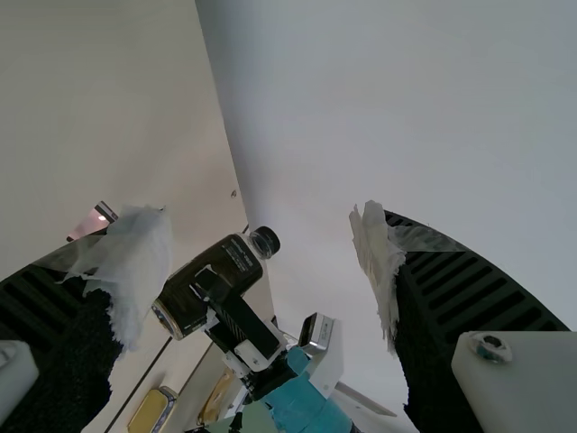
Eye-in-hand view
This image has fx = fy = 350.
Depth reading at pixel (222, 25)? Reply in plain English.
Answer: The camera depth at pixel (222, 25) is 42.8 cm.
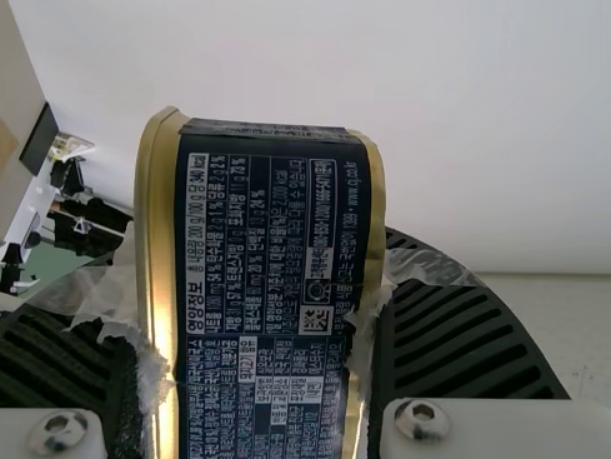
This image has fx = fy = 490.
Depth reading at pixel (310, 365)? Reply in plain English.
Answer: The camera depth at pixel (310, 365) is 10.3 cm.
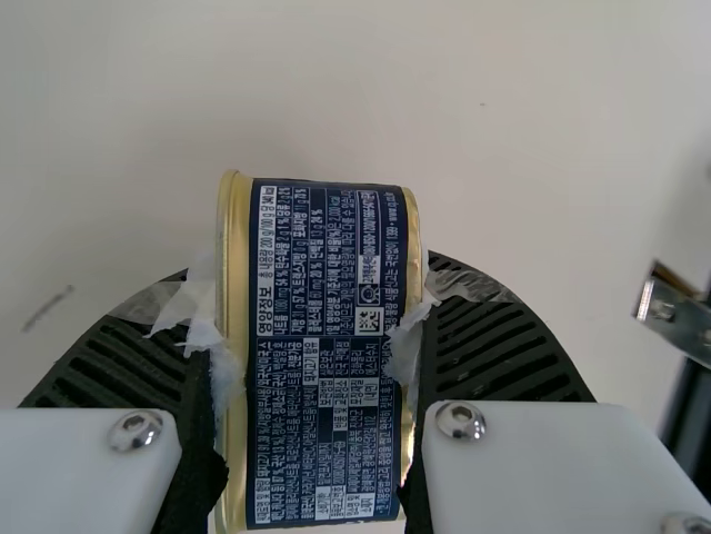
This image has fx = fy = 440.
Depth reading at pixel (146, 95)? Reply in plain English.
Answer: The camera depth at pixel (146, 95) is 18.4 cm.
